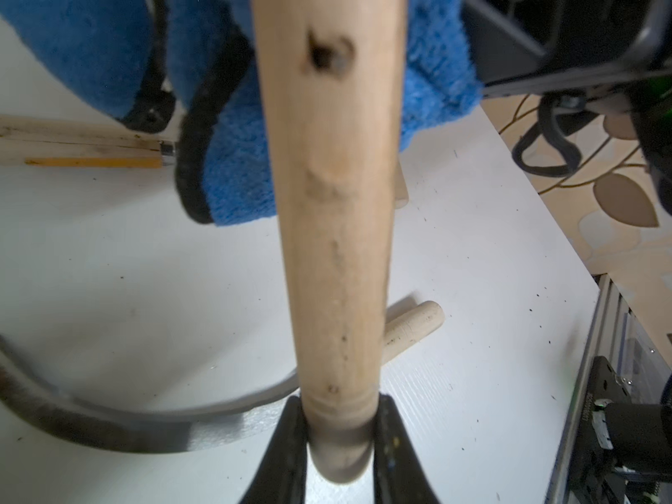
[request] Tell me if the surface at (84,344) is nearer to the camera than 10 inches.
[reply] Yes
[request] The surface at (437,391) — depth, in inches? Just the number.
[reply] 9.6
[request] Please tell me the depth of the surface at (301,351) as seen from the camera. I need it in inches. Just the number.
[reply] 2.8
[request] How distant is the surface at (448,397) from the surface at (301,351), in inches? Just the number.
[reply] 9.0
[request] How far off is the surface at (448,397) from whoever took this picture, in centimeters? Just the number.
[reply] 24.6
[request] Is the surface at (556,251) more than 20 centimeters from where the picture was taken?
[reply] Yes
